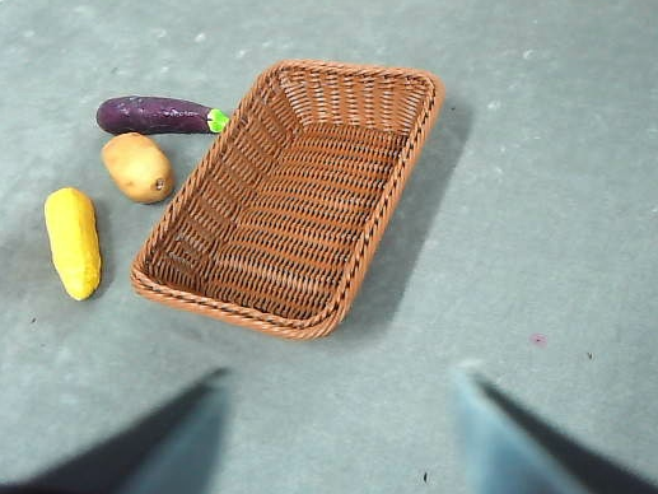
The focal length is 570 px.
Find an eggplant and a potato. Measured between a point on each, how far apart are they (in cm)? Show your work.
Eggplant: at (121, 115), depth ≈ 64.4 cm
Potato: at (135, 162), depth ≈ 56.4 cm
Offset across the image ≈ 8.1 cm
Depth offset = 64.4 − 56.4 = 8.0 cm
Total distance = √(offset across the image² + depth offset²) = √(8.1² + 8.0²) = 11.4 cm
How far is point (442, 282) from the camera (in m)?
0.480
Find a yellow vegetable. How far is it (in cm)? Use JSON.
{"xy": [68, 208], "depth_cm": 56.2}
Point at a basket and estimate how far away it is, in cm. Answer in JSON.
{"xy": [262, 245], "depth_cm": 53.0}
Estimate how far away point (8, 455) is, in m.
0.470
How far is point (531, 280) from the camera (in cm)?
46.5
